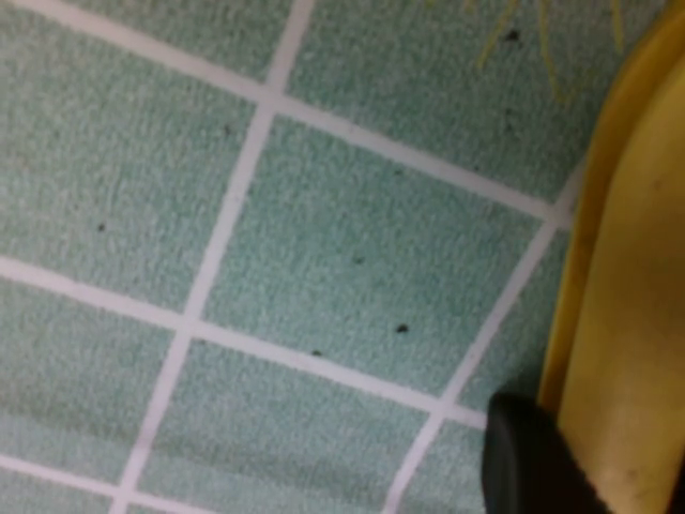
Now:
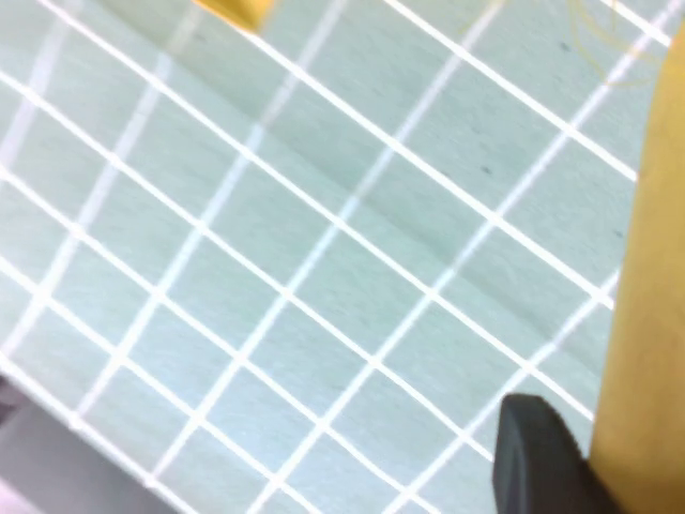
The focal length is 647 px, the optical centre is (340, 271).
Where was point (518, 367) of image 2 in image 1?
out of view
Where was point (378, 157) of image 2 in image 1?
[165, 359]
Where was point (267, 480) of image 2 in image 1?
out of view
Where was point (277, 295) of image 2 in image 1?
out of view
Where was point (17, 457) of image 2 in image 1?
out of view
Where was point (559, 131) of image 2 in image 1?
[536, 221]
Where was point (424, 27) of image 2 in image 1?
[169, 61]
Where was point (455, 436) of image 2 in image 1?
out of view
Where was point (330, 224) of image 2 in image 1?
[110, 500]
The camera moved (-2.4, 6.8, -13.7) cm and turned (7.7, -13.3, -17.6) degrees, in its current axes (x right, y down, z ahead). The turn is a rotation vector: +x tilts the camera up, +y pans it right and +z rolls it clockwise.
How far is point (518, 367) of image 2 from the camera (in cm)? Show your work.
In image 1: out of view, so can't triangulate
Depth ≈ 25.8 cm
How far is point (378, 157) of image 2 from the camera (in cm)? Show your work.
In image 1: (165, 359)
Lens distortion: small
Corrected for the turn = (165, 359) rotated by (-7.7, 13.3, 17.6) degrees = (284, 409)
Parallax in y = 409 − 157 = 252 px
Pixels from centre = 409 − 271 = 138 px
Depth = (focal length × move down − pixels from centre × move ahead) ÷ parallax = (647 × 6.8 − 138 × (-13.7)) ÷ 252 = (4399.6 − (-1890.6)) ÷ 252 = 6290.2 ÷ 252 = 25.0 cm
